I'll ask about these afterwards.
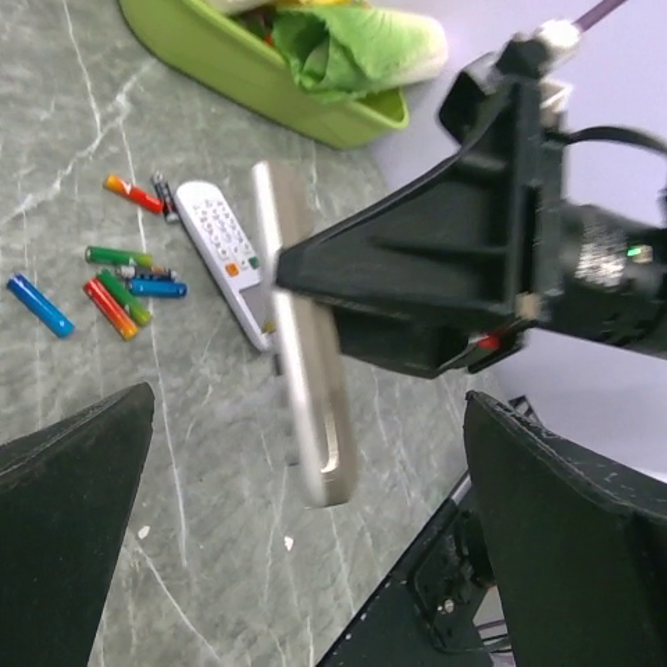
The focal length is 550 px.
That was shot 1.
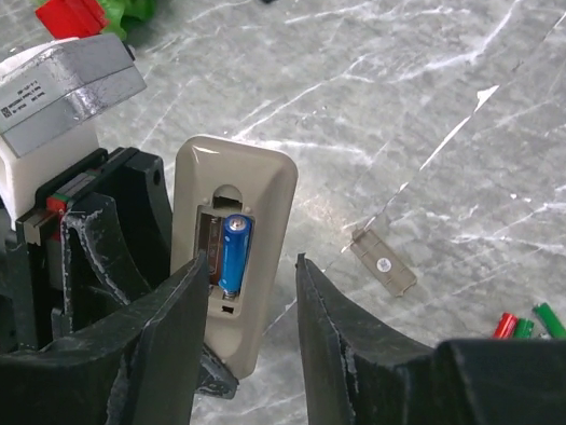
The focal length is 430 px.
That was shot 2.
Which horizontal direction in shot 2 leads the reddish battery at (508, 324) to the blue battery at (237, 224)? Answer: left
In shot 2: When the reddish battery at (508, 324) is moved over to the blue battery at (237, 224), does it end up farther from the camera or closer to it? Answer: closer
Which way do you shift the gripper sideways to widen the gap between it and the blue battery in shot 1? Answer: right
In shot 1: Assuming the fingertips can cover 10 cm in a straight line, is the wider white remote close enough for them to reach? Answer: no
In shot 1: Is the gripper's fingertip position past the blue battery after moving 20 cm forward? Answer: yes
